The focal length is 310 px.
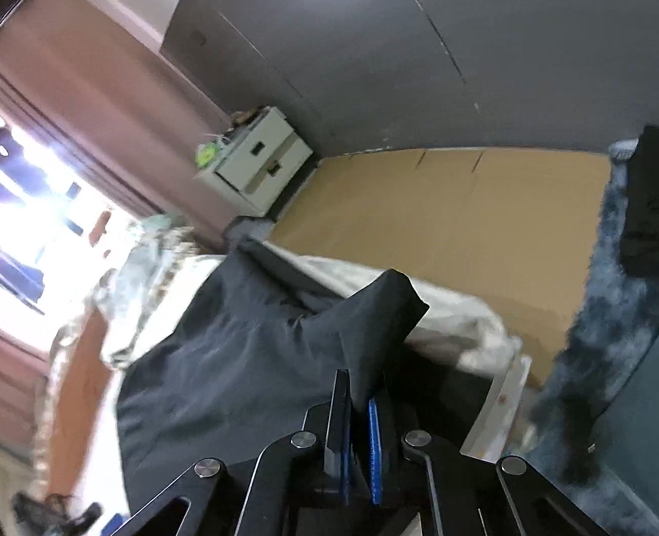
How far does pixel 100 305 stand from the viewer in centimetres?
78.8

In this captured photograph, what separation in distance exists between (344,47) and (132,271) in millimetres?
956

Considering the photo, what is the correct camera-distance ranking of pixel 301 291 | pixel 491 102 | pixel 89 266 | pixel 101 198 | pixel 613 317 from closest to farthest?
pixel 301 291 → pixel 613 317 → pixel 491 102 → pixel 101 198 → pixel 89 266

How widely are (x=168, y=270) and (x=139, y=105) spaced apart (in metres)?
1.165

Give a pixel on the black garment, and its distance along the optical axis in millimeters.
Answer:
(378, 315), 128 millimeters

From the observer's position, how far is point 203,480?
0.059m

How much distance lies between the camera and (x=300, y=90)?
45.17 inches

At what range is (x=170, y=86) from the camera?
130.9 centimetres

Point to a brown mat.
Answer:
(454,213)

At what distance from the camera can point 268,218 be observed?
1.490m

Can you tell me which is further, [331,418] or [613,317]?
[613,317]

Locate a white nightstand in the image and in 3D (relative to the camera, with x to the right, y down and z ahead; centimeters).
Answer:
(256, 163), at (-32.7, -46.7, 130.6)

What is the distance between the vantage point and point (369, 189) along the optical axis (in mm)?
1155

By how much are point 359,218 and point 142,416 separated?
93.4 cm

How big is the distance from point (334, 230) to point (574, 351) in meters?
0.881

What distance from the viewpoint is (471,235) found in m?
0.752

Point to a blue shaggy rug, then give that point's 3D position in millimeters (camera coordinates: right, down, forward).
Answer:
(606, 315), at (522, 75, 413)

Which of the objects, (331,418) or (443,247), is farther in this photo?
(443,247)

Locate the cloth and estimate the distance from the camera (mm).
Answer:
[211, 364], 251 mm

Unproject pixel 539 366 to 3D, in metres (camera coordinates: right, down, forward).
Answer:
(0.393, 0.179, 0.468)

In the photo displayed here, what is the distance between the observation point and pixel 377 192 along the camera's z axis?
3.648 feet

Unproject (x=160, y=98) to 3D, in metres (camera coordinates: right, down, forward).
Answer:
(-0.903, -0.908, 1.294)
